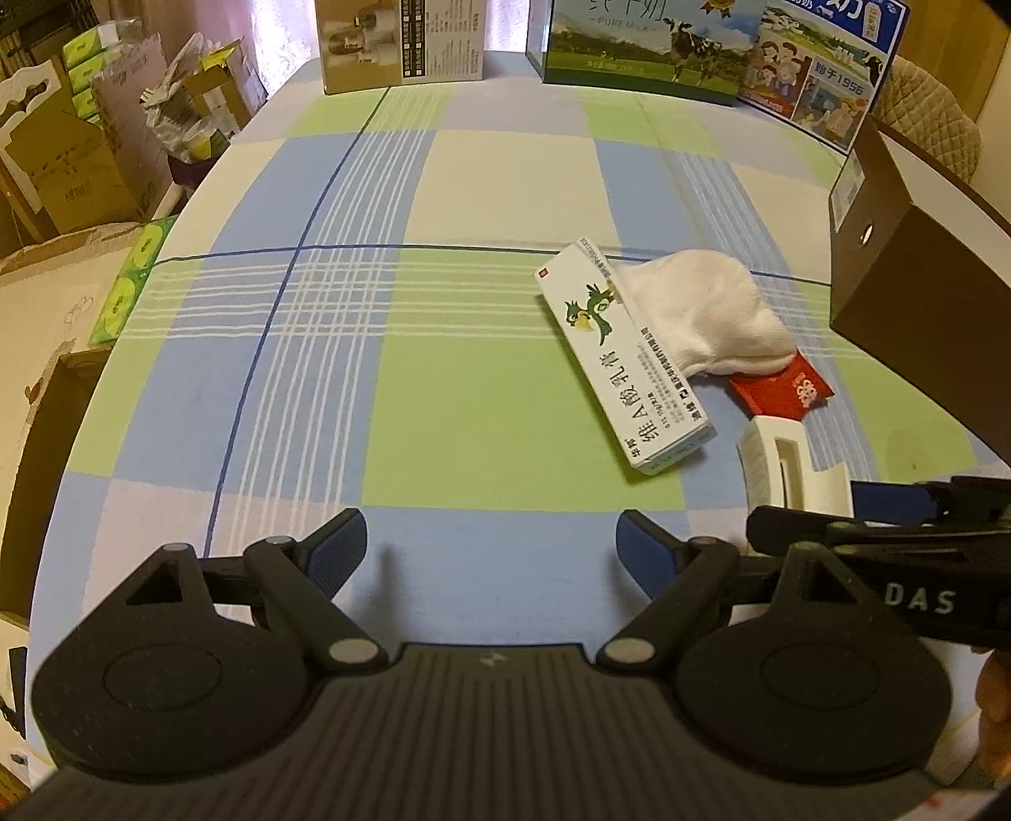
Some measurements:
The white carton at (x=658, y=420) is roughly 37 millimeters across.
